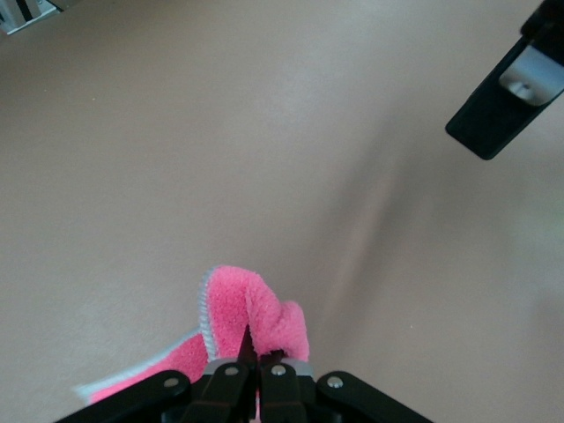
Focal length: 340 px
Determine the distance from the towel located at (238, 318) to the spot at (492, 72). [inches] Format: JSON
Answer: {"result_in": 6.2}
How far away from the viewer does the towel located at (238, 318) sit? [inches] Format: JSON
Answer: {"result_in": 6.3}
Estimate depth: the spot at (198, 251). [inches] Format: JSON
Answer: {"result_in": 15.0}
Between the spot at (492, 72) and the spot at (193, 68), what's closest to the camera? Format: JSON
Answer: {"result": "spot at (492, 72)"}
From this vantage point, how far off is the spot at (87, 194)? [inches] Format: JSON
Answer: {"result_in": 14.6}
